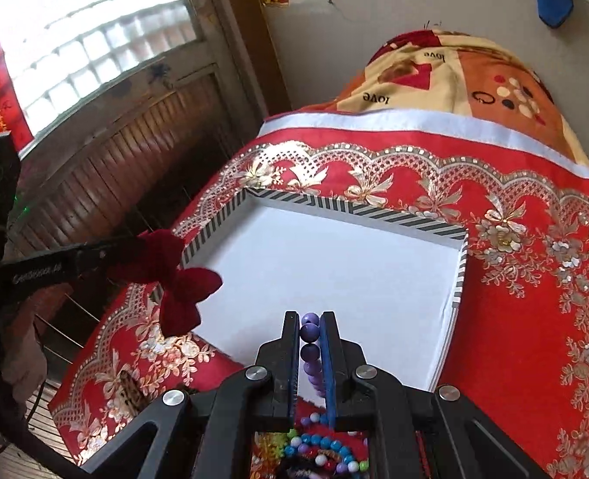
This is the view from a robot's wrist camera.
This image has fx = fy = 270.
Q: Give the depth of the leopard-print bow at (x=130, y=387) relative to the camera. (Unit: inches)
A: 8.3in from the camera.
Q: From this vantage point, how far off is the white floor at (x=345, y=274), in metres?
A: Estimated at 0.300m.
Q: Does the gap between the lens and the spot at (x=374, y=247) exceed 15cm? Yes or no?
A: yes
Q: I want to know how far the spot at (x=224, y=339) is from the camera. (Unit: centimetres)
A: Approximately 28.0cm.
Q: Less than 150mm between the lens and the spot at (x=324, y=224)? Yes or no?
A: no
